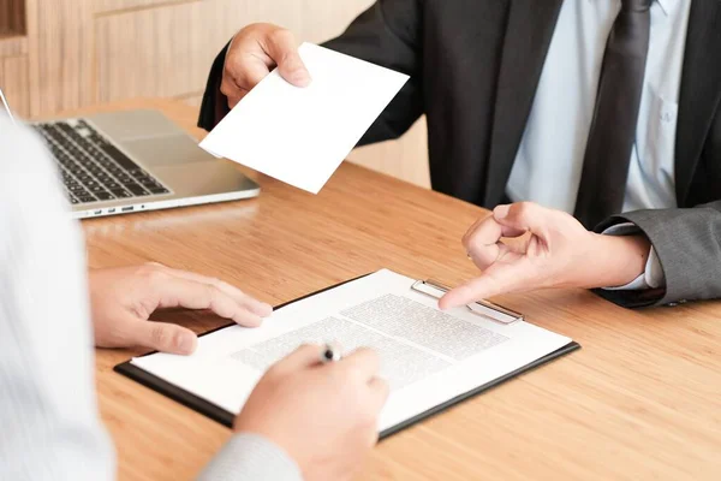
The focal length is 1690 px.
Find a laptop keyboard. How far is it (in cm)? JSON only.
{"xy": [95, 165], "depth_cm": 170.3}
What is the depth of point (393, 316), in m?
1.400
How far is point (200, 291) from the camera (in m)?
1.369
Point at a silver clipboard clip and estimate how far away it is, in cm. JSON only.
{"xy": [474, 307], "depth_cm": 143.7}
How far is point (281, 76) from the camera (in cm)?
159.4
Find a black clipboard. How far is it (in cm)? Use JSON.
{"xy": [387, 433], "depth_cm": 123.7}
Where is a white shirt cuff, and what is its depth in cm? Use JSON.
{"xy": [650, 266], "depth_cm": 150.5}
